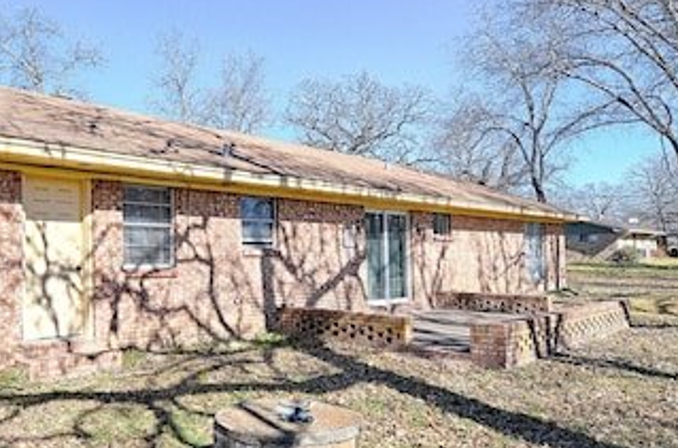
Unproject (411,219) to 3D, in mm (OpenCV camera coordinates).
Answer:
(1483, -83, 14081)

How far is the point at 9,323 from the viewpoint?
675 cm

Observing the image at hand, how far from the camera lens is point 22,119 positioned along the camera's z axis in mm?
7719

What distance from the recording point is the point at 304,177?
10.5 metres

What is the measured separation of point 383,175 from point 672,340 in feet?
22.2

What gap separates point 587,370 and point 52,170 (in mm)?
7650

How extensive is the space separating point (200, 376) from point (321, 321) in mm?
3121

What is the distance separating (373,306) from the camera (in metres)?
12.8

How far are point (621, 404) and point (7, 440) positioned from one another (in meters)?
6.38

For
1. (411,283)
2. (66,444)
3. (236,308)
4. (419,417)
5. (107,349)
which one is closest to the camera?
(66,444)

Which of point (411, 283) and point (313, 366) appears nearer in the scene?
point (313, 366)

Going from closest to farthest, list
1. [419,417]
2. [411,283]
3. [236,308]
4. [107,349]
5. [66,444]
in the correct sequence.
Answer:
[66,444], [419,417], [107,349], [236,308], [411,283]

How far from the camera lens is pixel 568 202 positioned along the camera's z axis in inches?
3444

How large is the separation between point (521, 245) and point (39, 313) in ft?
49.3

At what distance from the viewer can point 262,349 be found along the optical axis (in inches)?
357

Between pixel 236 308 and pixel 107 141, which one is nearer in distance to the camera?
pixel 107 141

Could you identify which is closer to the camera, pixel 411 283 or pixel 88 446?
pixel 88 446

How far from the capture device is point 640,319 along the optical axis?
47.9 ft

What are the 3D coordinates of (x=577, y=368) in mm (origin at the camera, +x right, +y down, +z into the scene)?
(3108, 1977, 8996)

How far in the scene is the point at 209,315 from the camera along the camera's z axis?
9.39 metres

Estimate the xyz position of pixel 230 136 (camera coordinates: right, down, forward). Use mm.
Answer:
(-2580, -2026, 13789)

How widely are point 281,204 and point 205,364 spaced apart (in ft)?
12.3

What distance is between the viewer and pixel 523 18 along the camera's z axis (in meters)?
19.3
